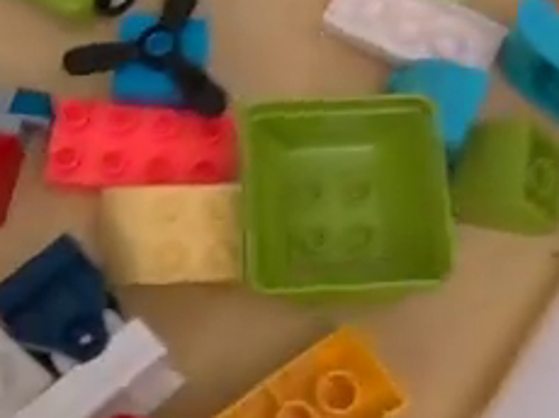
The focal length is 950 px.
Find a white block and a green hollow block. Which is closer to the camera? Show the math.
White block: pixel (380, 10), depth: about 37.1 cm
Green hollow block: pixel (514, 168), depth: about 33.0 cm
Compare the depths: 33.0 < 37.1
Answer: green hollow block
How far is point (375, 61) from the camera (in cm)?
37.3
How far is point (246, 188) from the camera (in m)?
0.304
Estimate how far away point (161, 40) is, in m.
0.340
